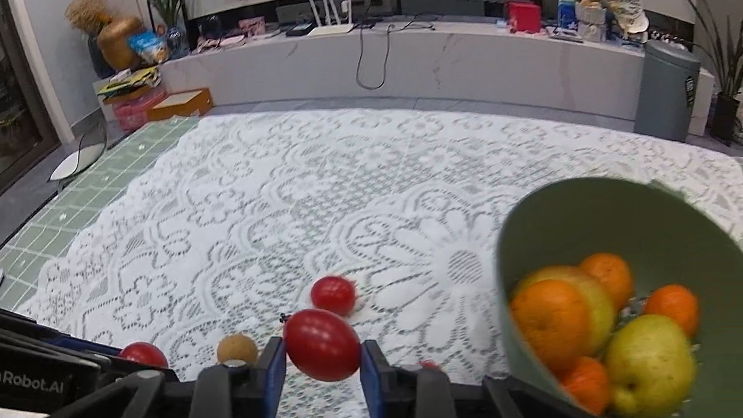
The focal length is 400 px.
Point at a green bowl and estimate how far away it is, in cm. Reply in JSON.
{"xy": [568, 221], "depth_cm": 24.1}
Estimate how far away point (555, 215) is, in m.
0.238
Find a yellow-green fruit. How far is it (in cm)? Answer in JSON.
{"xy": [651, 365], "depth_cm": 14.9}
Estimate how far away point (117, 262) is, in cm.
39.0
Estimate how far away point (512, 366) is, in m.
0.180
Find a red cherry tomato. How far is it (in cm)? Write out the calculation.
Location: (323, 346)
Edges: (321, 309), (321, 380)
Size in pixels = 380 − 309 = 71 px
Physical size ≈ 2.6 cm
Depth = focal length × physical size / size in pixels = 400 × 2.6 / 71 = 14.6 cm
